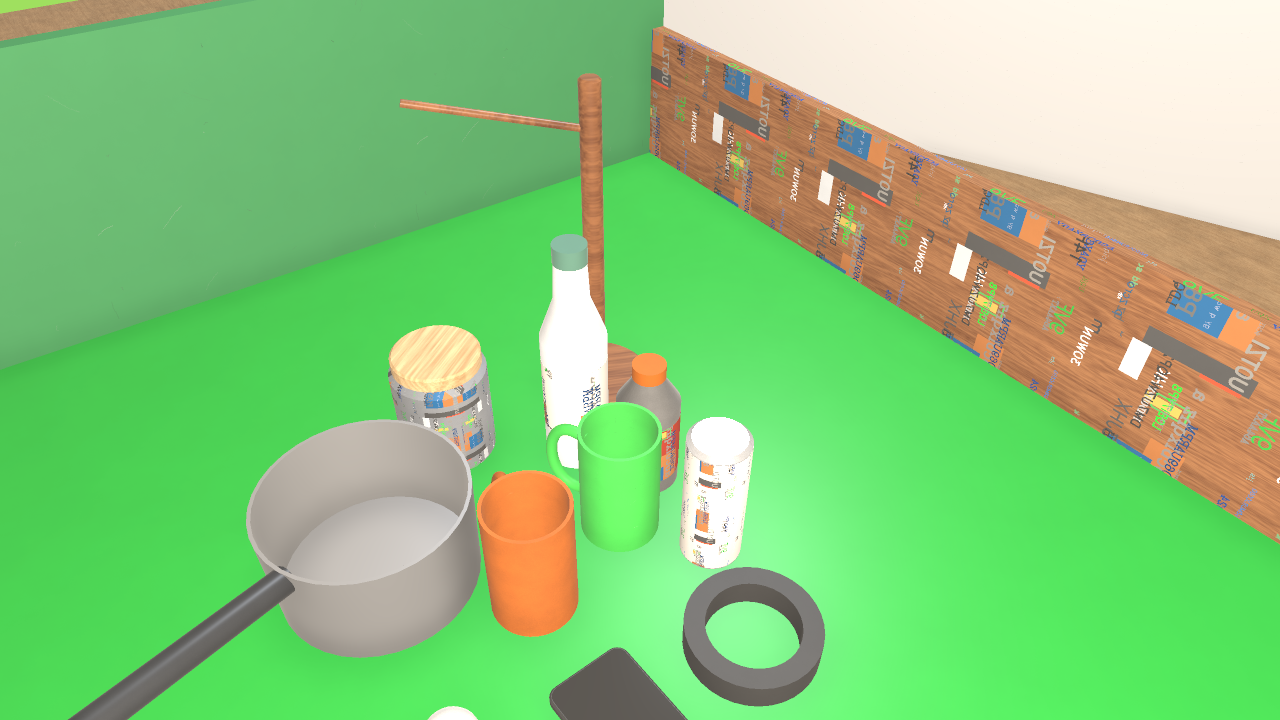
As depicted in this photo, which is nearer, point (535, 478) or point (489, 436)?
point (535, 478)

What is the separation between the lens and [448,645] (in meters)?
0.706

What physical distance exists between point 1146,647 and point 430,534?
59.3 cm

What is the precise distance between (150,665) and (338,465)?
24.0cm

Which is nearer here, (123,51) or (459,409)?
(459,409)

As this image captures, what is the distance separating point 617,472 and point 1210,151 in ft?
8.589

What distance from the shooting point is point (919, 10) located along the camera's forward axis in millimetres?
2818

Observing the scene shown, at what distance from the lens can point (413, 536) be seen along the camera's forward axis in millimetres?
784

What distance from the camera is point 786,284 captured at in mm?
1093

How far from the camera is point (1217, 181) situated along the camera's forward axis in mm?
2641

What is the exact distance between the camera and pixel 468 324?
102.4 cm

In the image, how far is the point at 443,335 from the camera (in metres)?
0.817

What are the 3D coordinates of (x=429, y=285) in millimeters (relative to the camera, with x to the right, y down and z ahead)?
(-253, -90, 1082)

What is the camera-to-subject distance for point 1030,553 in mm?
783

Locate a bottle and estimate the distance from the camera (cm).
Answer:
[572, 345], 76.3 cm

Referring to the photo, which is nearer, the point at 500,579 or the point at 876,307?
the point at 500,579

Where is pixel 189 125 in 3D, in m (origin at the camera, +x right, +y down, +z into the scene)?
(-0.470, -0.245, 0.940)

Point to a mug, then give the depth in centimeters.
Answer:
(611,482), 72.3 centimeters

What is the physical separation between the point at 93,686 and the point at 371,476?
0.254 meters
